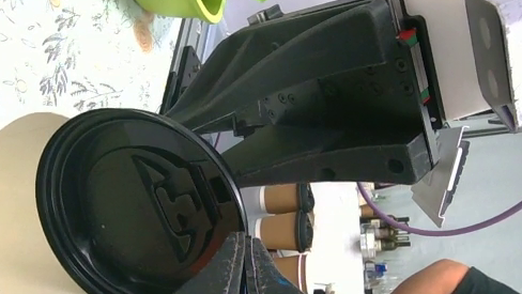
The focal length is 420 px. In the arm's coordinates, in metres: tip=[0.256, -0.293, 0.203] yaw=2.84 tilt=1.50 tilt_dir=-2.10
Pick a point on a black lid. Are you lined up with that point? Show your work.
Black lid: pixel (139, 200)
Spot straight below the gripper: (75, 259)
Error right in the picture ~ 0.002 m
Error up in the picture ~ 0.025 m
Picture right, in the arm's axes = (cos(yaw), sin(yaw)) = (cos(2.84), sin(2.84)) = (-0.955, 0.297)
Picture up, in the arm's axes = (-sin(yaw), cos(yaw)) = (-0.297, -0.955)
Move = error right * picture right + error up * picture up = 0.002 * (-0.955, 0.297) + 0.025 * (-0.297, -0.955) = (-0.009, -0.023) m
Target = tip + move = (0.256, -0.293) + (-0.009, -0.023) = (0.247, -0.316) m
Distance to move = sqrt((-0.009)**2 + (-0.023)**2) = 0.025 m
Lined up (within 0.02 m)? 0.025 >= 0.02, so no
